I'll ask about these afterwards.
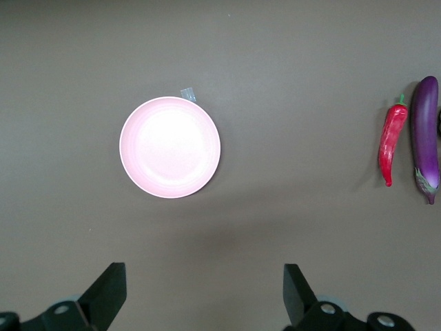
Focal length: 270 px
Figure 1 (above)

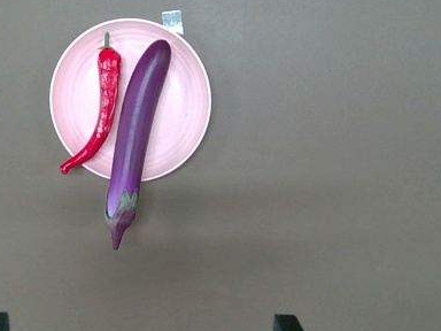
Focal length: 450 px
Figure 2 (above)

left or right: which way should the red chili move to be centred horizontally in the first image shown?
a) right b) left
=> b) left
